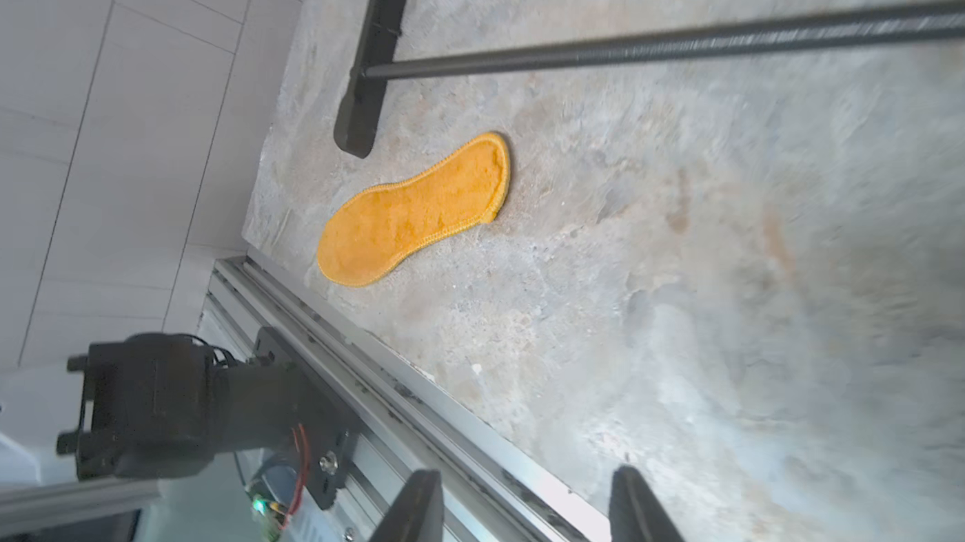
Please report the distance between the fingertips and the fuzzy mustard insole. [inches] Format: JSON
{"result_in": 12.1}
